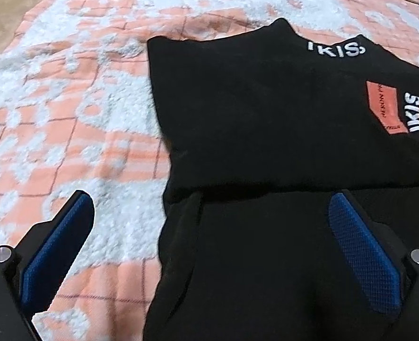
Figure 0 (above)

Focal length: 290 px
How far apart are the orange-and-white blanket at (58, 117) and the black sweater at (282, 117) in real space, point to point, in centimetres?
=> about 19.5 centimetres
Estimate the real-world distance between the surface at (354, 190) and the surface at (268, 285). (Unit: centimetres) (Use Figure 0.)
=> about 10.8 centimetres
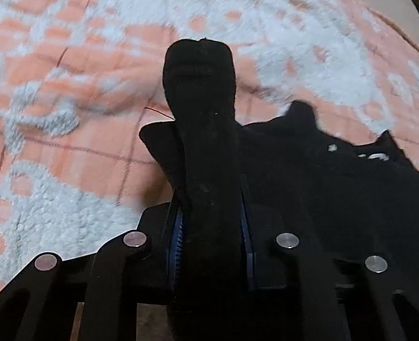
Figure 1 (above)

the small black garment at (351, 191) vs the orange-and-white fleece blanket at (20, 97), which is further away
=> the small black garment
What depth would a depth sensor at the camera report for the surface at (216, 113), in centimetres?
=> about 11.2 centimetres
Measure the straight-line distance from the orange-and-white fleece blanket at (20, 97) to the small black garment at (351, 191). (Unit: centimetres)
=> about 24.7 centimetres
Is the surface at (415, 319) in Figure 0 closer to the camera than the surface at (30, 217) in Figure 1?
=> yes
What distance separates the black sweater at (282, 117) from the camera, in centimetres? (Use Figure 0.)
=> about 22.9 centimetres
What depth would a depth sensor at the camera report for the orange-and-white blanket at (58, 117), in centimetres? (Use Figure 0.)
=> about 23.3 centimetres
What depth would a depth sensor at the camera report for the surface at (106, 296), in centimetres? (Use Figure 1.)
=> about 6.1 centimetres
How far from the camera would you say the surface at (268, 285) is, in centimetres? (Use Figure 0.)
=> about 17.0 centimetres
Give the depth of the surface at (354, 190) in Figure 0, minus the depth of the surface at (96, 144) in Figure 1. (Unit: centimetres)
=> 4.7 centimetres
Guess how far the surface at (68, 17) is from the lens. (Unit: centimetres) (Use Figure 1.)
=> about 18.9 centimetres
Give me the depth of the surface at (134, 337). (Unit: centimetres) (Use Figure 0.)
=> about 15.9 centimetres
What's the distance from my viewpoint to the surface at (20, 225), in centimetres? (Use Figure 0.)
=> about 17.9 centimetres
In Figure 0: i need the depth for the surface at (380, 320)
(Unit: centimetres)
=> about 16.5 centimetres
